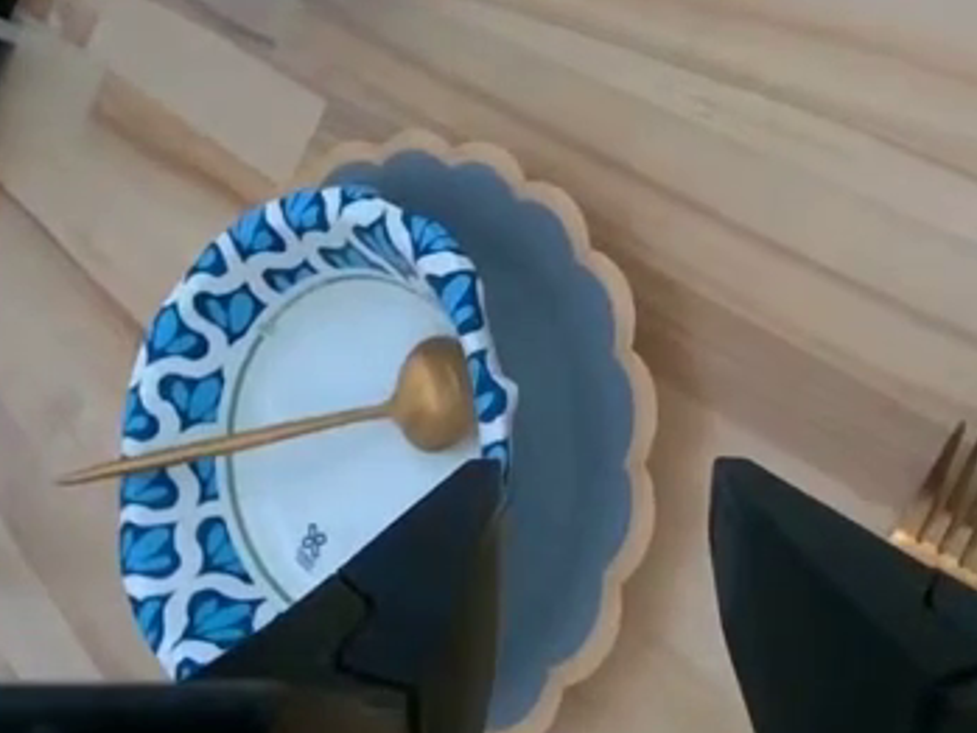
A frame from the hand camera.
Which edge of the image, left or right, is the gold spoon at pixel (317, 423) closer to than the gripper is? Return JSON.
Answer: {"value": "left"}
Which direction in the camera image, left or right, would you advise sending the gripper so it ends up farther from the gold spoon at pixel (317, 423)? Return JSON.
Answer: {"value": "right"}
